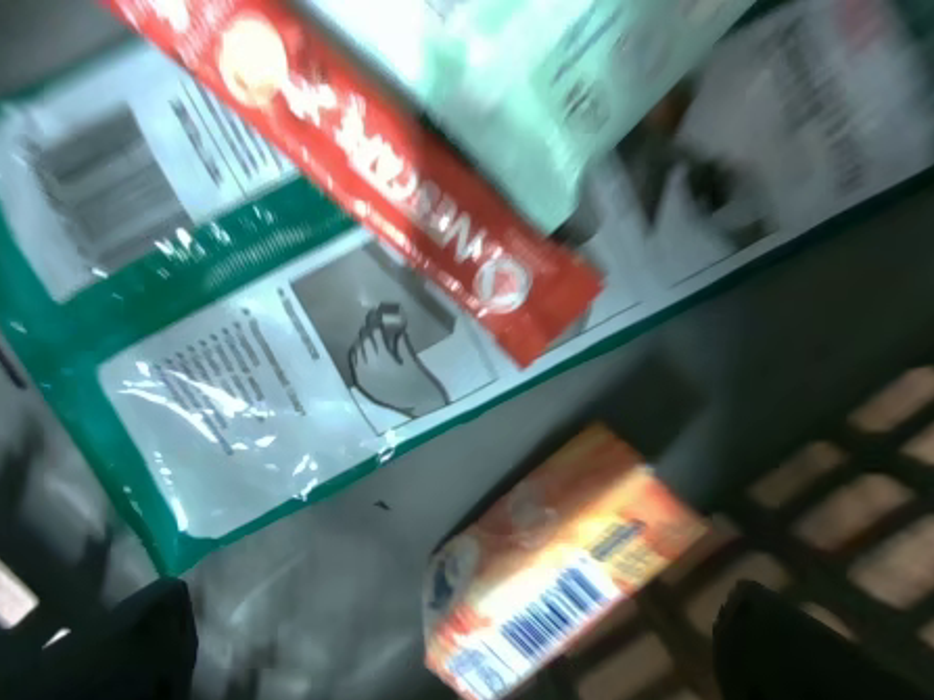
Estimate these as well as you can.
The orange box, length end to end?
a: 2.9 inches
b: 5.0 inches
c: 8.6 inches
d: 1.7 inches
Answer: a
